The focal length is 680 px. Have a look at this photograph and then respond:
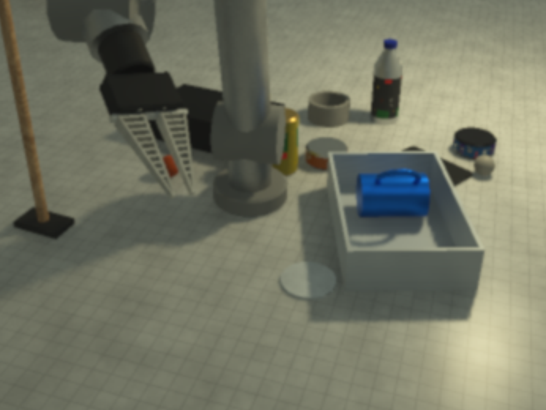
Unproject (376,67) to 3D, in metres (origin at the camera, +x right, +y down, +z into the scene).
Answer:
(0.225, -0.300, 1.454)

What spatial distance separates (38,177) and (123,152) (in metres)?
0.30

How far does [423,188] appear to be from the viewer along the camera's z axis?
115.3cm

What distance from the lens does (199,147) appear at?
1404 millimetres

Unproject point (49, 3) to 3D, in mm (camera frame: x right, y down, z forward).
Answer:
(-289, -260, 851)

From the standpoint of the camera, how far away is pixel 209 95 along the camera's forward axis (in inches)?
57.82

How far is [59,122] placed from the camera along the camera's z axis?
1.52 meters

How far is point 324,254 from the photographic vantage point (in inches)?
43.86

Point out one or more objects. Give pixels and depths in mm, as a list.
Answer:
- coaster [308, 279]: 1055 mm
- bottle [387, 85]: 1457 mm
- can [321, 149]: 1342 mm

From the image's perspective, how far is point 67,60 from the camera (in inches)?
72.62

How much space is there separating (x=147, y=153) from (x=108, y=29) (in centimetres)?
17.4

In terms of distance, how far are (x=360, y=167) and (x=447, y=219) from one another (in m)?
0.19

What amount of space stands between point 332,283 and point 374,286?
6.4 centimetres

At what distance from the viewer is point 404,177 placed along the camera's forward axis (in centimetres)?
116.5

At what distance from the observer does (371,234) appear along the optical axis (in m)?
1.16
